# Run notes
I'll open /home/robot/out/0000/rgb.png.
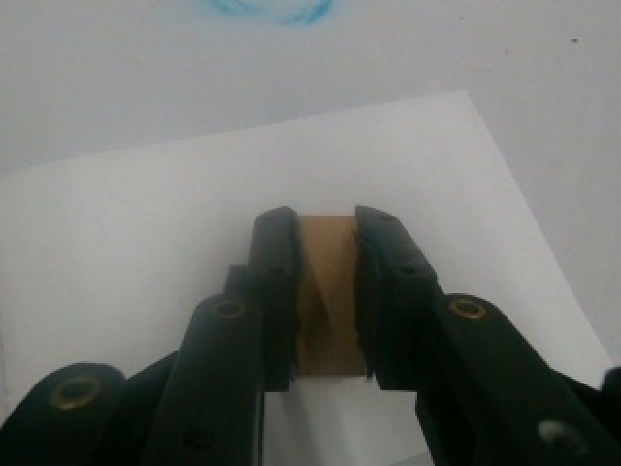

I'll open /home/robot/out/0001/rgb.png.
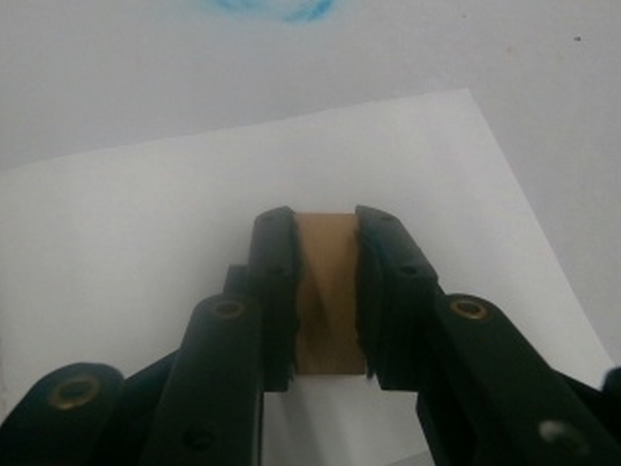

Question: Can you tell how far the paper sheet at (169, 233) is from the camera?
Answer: I'd estimate 11.2 cm.

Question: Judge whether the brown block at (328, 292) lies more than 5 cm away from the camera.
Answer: yes

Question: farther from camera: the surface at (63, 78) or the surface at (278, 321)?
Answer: The surface at (63, 78) is further.

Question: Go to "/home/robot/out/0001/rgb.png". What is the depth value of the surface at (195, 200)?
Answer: It's about 11.6 cm away.

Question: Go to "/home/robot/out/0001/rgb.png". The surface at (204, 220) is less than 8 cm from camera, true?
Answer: no

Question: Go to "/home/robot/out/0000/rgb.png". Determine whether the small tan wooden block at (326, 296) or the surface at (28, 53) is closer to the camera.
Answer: I'd say the small tan wooden block at (326, 296).

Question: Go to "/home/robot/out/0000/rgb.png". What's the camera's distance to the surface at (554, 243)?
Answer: It's 13.1 cm away.

